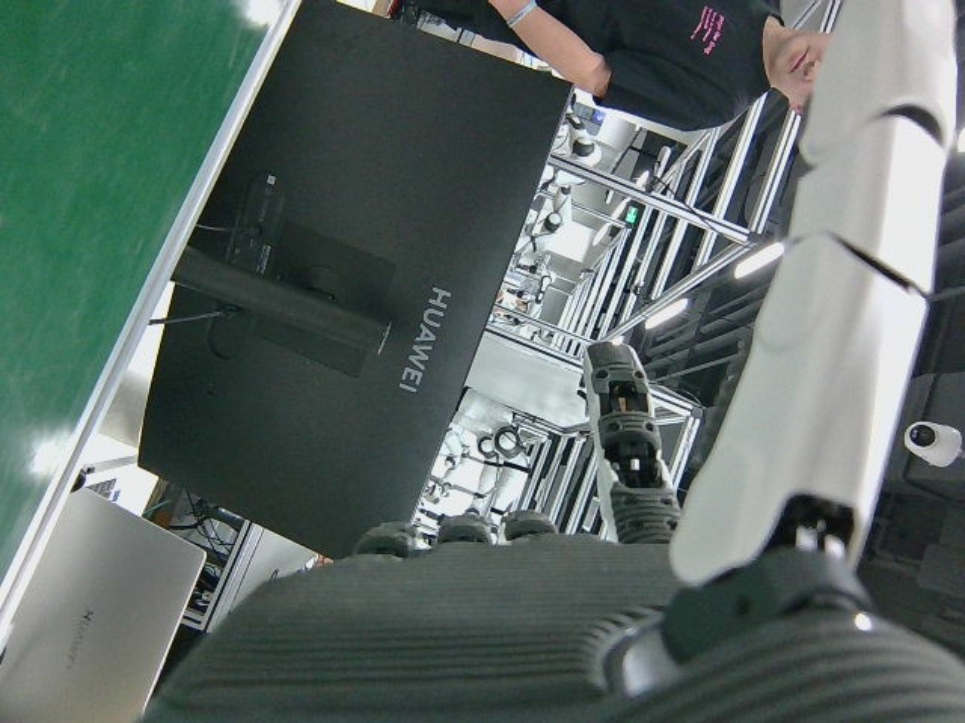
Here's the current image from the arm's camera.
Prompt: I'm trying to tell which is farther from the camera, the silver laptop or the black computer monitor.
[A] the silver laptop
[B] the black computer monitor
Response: A

